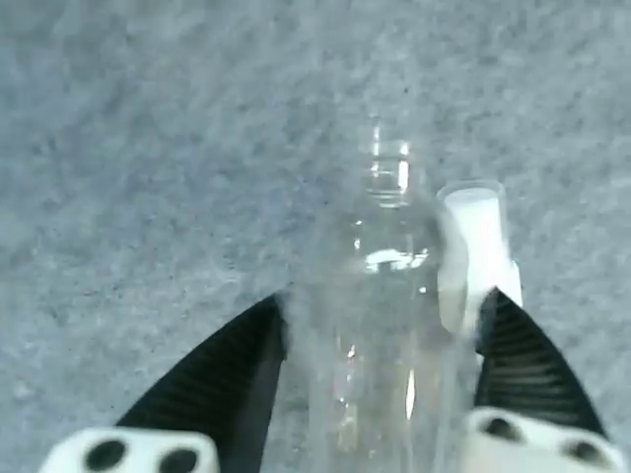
Tell me the distance from the viewpoint to point (588, 201). [inches]
4.7 in
What depth does the camera see point (225, 97) at? [inches]
4.3 in
Say the depth of point (319, 255). [inches]
5.0 in
